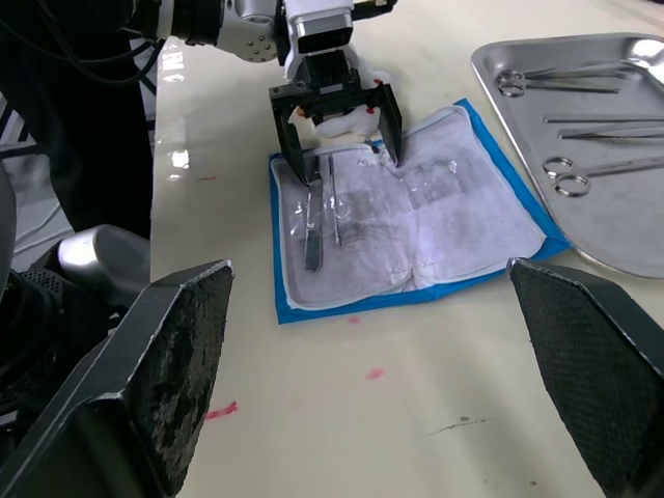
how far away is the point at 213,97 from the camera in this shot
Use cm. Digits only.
40.3

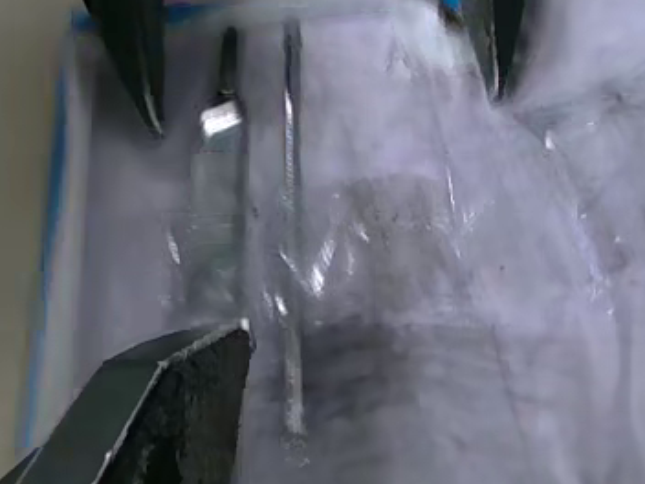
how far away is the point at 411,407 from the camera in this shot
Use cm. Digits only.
10.9

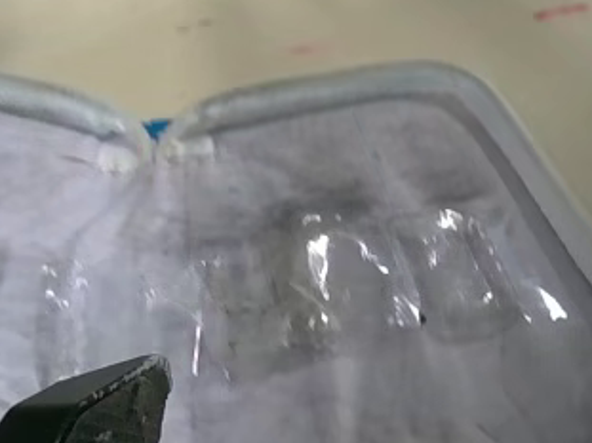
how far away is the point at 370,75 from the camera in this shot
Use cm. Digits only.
18.3

